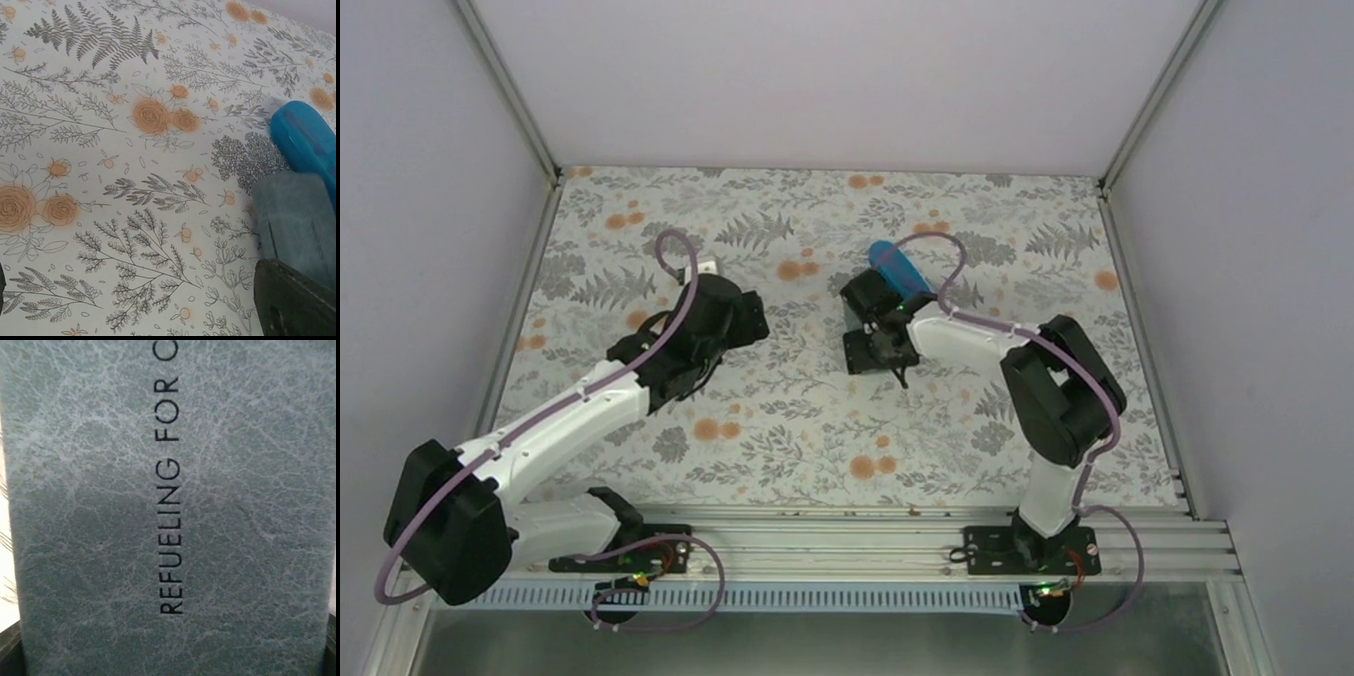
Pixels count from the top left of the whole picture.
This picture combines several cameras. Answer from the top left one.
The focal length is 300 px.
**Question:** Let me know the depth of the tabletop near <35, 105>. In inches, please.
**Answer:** It's about 10.9 in away.

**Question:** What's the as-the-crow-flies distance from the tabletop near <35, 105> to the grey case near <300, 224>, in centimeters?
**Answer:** Just about 26.7 cm.

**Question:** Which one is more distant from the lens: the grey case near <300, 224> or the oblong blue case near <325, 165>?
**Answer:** Farther: the oblong blue case

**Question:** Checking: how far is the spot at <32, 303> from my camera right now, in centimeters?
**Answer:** It's 21.4 cm away.

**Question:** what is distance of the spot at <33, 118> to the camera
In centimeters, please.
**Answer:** Estimated at 27.1 cm.

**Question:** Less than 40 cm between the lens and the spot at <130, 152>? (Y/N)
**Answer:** Y

